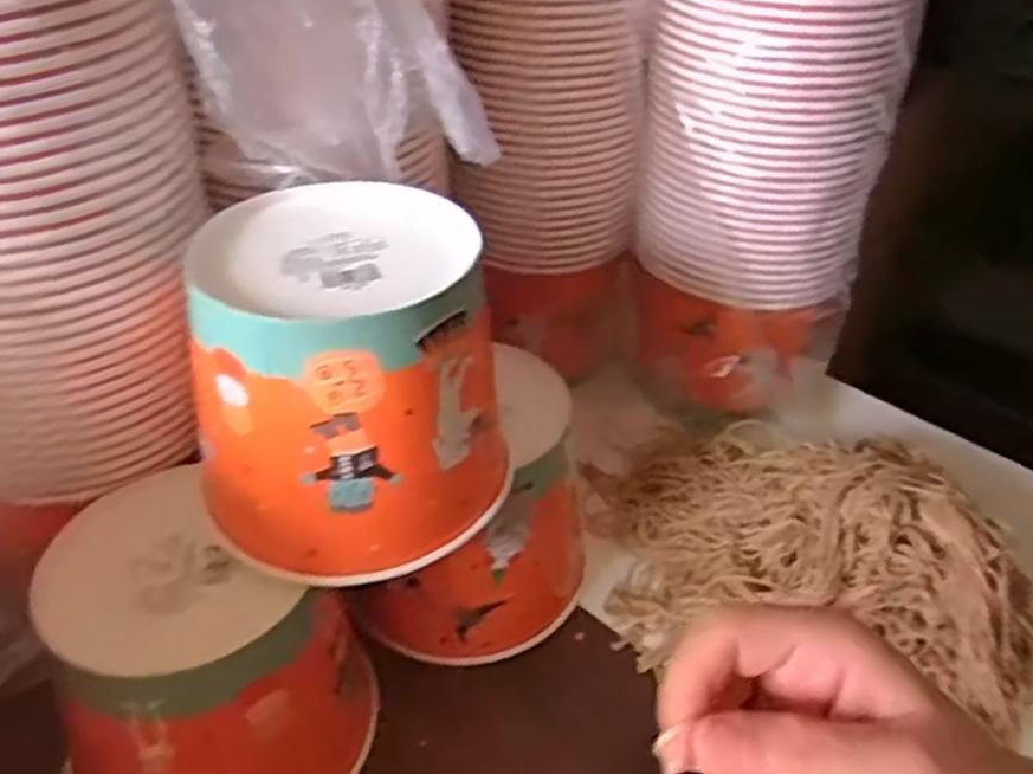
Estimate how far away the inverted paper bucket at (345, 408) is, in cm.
43.7
